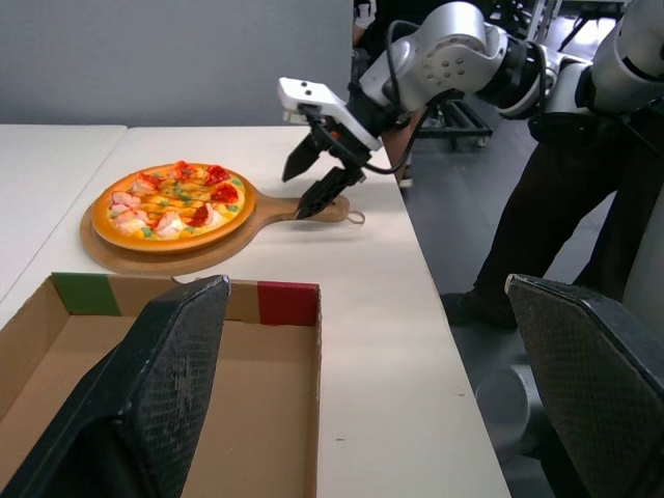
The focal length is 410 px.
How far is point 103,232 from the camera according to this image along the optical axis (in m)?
0.390

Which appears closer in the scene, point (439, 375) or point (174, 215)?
point (439, 375)

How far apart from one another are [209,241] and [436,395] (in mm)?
243

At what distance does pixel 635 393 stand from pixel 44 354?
362mm

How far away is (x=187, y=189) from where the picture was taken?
0.437 meters

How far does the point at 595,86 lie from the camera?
1.170 feet

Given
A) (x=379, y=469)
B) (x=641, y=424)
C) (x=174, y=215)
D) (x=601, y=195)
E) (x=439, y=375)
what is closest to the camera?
(x=641, y=424)

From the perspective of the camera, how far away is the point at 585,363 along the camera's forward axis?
0.072m

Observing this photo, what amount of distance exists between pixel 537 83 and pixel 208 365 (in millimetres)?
394

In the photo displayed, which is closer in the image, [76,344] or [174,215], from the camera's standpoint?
[76,344]

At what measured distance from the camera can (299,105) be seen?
0.369 meters

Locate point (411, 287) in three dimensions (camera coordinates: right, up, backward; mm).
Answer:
(75, -35, -385)

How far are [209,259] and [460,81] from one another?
28.1cm

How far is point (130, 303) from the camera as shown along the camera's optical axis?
0.329 m

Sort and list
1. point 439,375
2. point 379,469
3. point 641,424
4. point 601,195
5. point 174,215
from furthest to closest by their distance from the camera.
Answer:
point 601,195
point 174,215
point 439,375
point 379,469
point 641,424

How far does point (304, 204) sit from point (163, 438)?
37.8cm

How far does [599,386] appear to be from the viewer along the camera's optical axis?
0.069m

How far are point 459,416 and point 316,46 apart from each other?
54.8 centimetres

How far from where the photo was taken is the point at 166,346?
66mm

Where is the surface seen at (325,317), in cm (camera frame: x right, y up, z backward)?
(-0.5, -5.8, -35.0)

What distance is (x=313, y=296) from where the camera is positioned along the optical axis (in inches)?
12.46

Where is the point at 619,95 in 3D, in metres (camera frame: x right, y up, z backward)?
(0.244, 0.131, -0.343)

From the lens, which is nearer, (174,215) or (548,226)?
(174,215)
